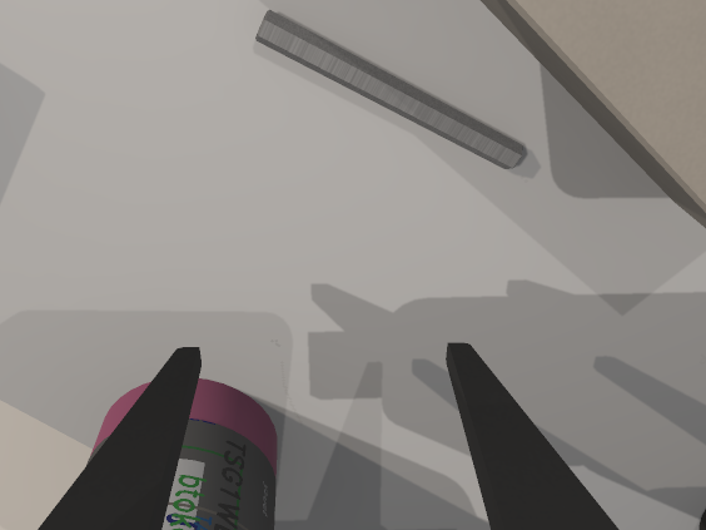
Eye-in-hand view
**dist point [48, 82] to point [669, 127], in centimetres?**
11.6 cm.

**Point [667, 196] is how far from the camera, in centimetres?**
14.8 cm.

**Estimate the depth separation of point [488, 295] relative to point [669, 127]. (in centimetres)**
6.1 cm.

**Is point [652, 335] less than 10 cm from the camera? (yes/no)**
No.

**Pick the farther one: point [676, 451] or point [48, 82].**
Point [676, 451].

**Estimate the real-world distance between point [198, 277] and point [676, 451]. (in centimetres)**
15.6 cm.

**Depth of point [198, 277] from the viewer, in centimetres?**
15.1 cm.

